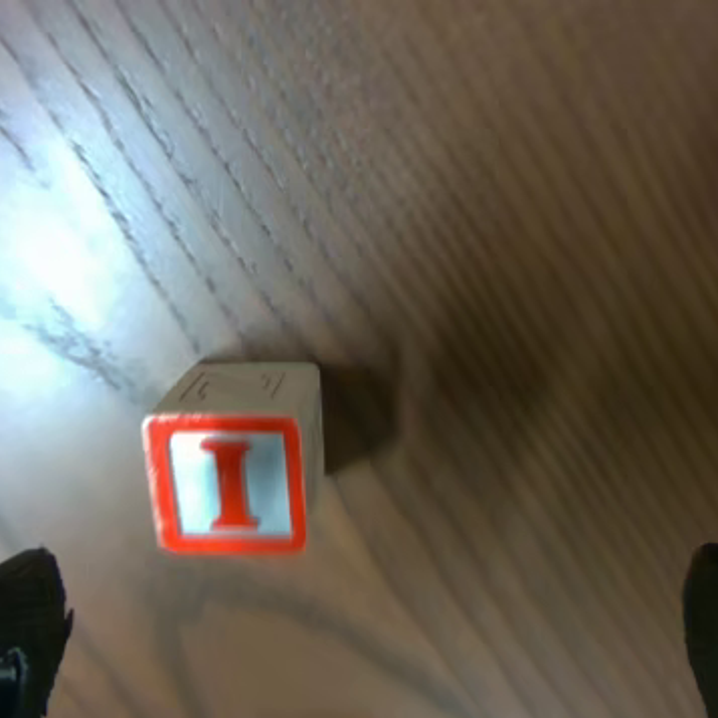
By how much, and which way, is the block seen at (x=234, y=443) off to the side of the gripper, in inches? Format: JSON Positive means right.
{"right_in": -0.9}
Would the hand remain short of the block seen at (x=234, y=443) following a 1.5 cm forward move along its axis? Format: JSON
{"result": true}
